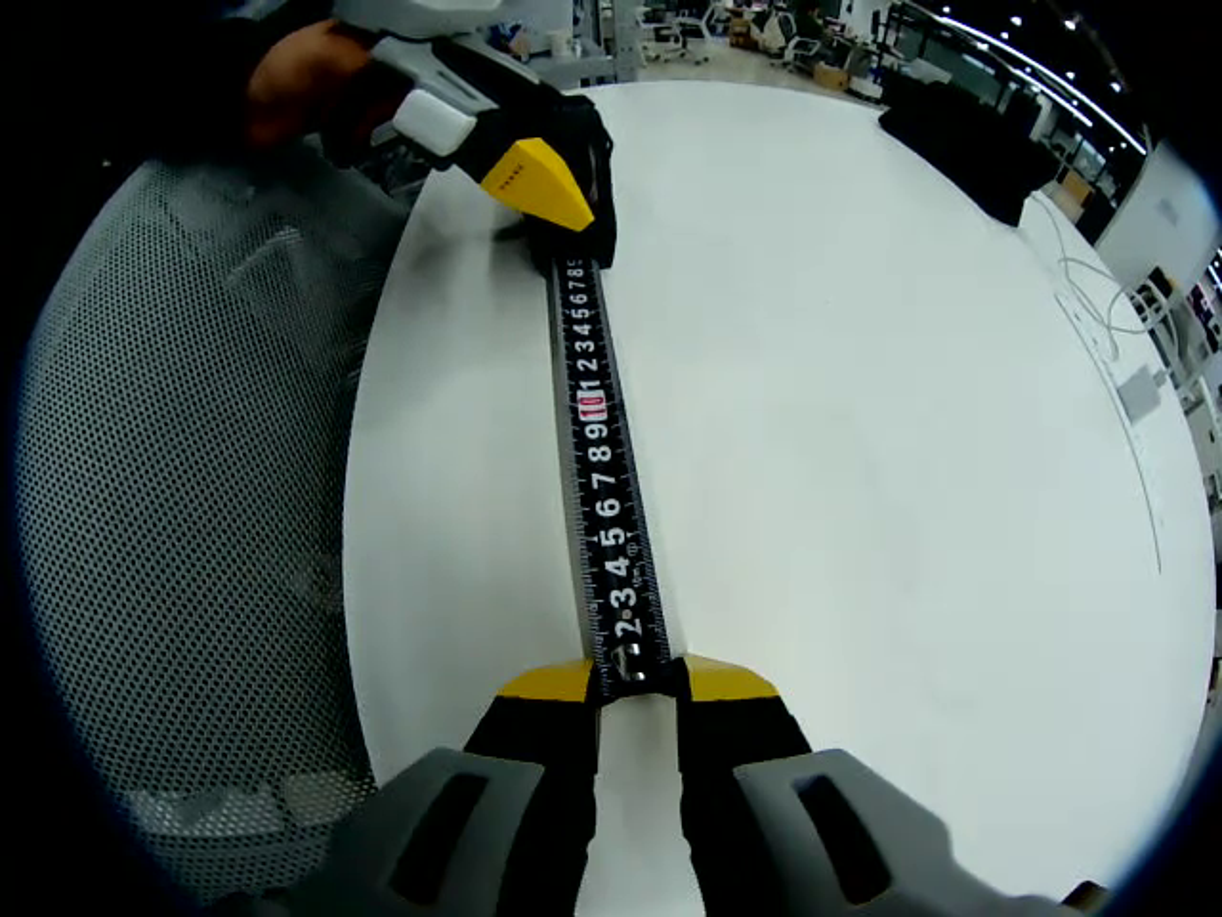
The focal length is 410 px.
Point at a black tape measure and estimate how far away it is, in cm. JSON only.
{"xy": [613, 558], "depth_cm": 12.7}
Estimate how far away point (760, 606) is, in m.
0.133
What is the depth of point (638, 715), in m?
0.120
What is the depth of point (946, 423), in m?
0.156
